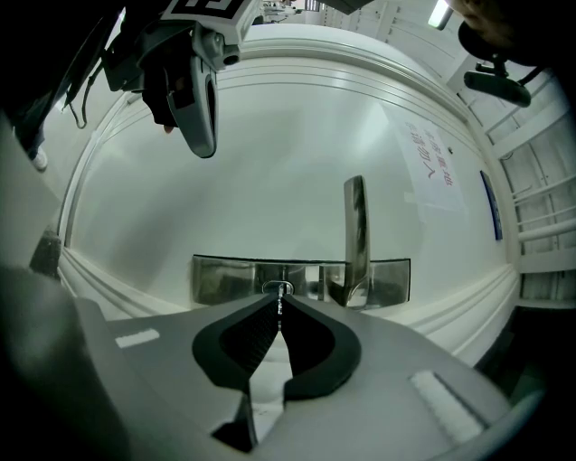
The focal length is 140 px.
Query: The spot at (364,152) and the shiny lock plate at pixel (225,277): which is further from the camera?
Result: The spot at (364,152) is further.
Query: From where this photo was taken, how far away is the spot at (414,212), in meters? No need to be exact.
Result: About 0.19 meters from the camera.
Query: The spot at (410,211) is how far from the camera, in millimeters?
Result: I'd estimate 188 millimeters.
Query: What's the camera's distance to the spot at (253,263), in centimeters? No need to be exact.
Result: 17 centimeters or so.
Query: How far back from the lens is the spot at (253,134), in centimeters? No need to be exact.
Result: I'd say 21 centimeters.
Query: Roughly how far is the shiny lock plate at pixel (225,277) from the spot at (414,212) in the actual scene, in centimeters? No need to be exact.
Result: approx 32 centimeters
